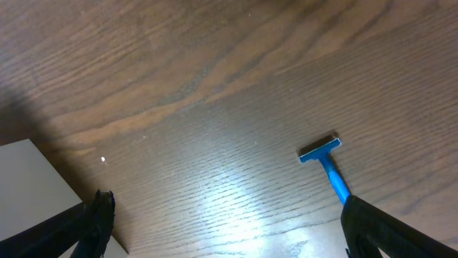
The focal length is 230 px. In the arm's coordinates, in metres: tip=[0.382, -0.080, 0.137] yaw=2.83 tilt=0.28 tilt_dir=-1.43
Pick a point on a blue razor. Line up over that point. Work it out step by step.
Blue razor: pixel (317, 151)
Spot straight below the gripper: (245, 136)
Gap right in the image ≈ 0.071 m
Gap up in the image ≈ -0.012 m
Image right, in the arm's axes = (cos(yaw), sin(yaw)) = (cos(2.83), sin(2.83)) = (-0.952, 0.307)
Image up, in the arm's axes = (-sin(yaw), cos(yaw)) = (-0.307, -0.952)
Move = gap right × image right + gap up × image up = 0.071 × (-0.952, 0.307) + (-0.012) × (-0.307, -0.952) = (-0.064, 0.033) m
New position = tip + move = (0.382, -0.080) + (-0.064, 0.033) = (0.318, -0.047) m
Distance to move = √((-0.064)² + 0.033²) = 0.072 m
Lined up before moving (within 0.02 m)? 0.072 ≥ 0.02, so no
